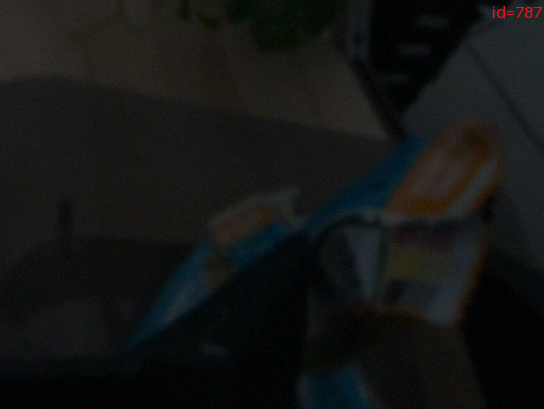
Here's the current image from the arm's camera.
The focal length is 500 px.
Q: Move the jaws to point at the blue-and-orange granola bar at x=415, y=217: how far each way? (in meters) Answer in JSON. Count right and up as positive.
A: {"right_m": 0.002, "up_m": 0.023}
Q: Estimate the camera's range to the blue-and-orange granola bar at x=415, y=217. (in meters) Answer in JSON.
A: {"value_m": 0.074}
